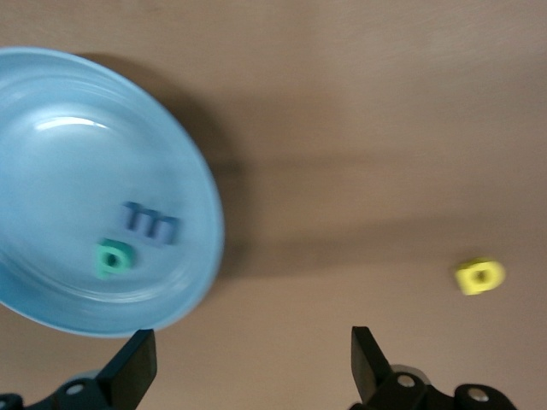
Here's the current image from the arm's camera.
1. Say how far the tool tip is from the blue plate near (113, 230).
It's 137 mm.
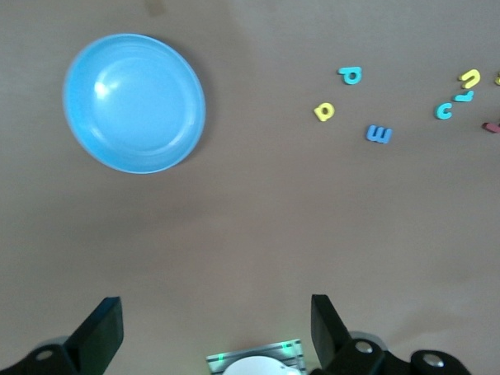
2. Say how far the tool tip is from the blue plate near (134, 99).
It's 386 mm.
